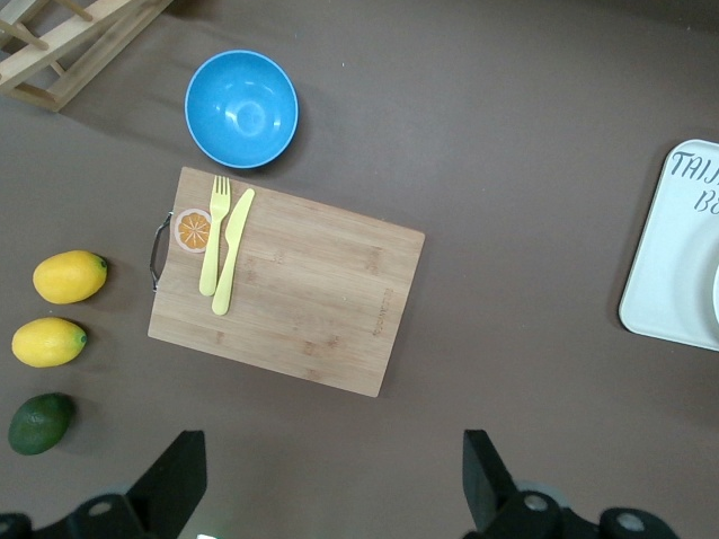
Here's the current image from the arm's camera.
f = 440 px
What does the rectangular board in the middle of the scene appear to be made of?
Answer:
The board appears to be made of wood.
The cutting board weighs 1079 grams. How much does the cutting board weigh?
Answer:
1079 grams
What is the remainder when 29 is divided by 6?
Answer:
The remainder is 5.
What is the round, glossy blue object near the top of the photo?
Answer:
A blue bowl
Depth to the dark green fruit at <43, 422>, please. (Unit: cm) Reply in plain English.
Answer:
Depth: 58.0 centimeters.
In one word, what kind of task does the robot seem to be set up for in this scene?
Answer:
Tabletop
